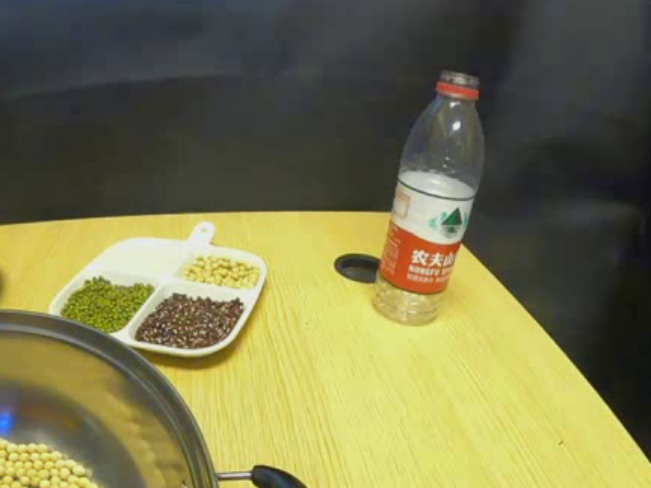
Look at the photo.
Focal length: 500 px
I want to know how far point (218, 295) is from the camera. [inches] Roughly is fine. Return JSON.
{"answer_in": 15}
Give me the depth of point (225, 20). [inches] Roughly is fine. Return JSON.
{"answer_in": 20}
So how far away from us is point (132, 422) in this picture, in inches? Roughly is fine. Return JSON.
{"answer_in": 8}
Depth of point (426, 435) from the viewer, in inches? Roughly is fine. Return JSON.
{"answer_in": 11}
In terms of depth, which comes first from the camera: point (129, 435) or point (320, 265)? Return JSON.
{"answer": "point (129, 435)"}
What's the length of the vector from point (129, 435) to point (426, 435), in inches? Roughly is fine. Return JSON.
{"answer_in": 7}
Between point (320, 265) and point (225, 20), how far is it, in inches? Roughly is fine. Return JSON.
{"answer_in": 13}
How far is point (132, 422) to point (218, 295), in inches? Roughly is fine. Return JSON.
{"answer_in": 8}
